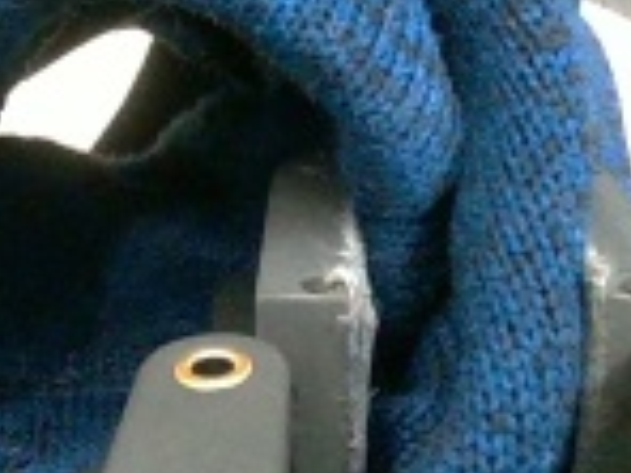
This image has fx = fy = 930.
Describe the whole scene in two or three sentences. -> A bunched-up piece of blue knitted fabric with dark flecks fills most of the view. Grey gripper-like parts stand in front of it, one with a rounded top and a brass-coloured ring around a dark hole. Bright white patches show in the upper corners.
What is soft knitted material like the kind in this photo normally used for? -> Making warm clothing
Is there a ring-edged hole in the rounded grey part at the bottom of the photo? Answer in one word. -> Yes
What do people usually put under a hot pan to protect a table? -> A trivet or heat mat
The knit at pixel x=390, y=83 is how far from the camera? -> 3.2 in.
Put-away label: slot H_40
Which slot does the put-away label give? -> The label gives slot H_40.
